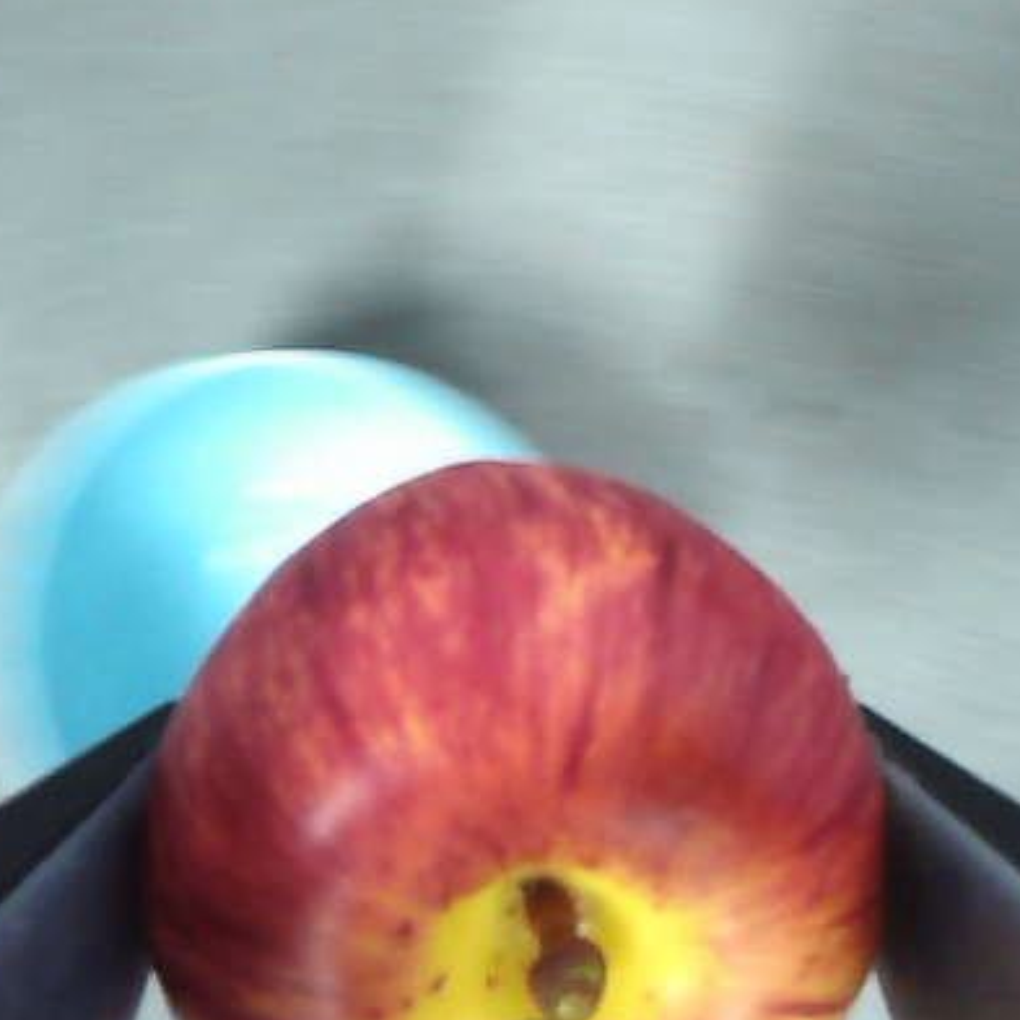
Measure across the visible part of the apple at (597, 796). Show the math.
Actual span ≈ 6.5 cm
Endpoints: (151, 796), (881, 796)
Apparent span = 881 - 151 = 730 px
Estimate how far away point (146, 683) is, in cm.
27.2
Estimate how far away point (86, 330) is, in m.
0.292
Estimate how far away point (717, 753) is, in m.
0.094
